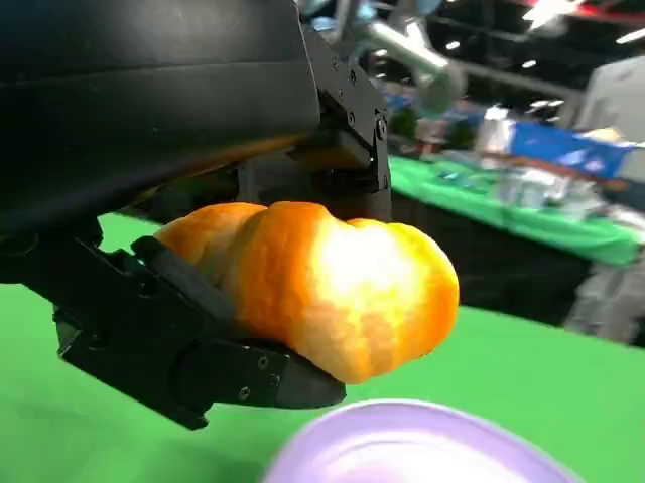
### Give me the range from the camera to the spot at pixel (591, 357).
approximately 431 millimetres

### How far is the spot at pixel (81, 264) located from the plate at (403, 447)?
approximately 228 millimetres

